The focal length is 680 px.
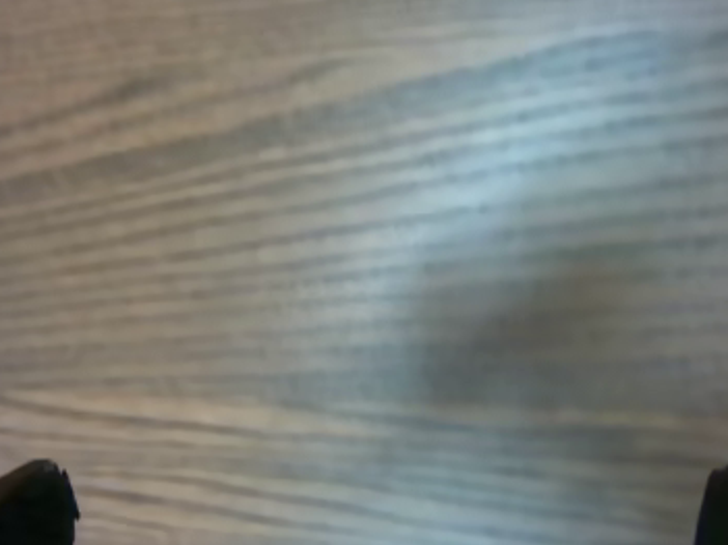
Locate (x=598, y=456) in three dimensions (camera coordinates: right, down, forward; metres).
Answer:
(0.077, 0.060, 0.219)

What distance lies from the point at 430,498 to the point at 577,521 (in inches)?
1.95

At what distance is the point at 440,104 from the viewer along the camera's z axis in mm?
222

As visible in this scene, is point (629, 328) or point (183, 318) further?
point (183, 318)

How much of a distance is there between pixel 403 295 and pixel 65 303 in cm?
13.5

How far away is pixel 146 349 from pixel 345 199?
0.318ft

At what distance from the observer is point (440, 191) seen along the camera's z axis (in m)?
0.225

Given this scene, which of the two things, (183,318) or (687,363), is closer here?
(687,363)

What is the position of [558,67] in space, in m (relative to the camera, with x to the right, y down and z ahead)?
(0.063, -0.066, 0.212)

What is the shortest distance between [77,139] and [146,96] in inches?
1.32

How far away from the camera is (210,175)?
24.6 cm

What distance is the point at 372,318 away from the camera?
0.235m

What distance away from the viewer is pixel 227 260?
247 millimetres

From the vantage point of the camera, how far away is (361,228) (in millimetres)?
233

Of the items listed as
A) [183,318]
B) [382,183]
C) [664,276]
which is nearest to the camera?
[664,276]

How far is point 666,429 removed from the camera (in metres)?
0.213

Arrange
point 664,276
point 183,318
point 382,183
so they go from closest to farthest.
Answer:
1. point 664,276
2. point 382,183
3. point 183,318

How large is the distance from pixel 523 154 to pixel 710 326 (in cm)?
8.0

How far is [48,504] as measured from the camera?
0.091 metres

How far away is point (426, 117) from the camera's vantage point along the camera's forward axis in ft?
0.735

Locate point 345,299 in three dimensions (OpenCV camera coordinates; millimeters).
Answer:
(-6, 9, 237)

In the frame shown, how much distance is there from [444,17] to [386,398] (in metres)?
0.131

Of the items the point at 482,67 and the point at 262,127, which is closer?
the point at 482,67
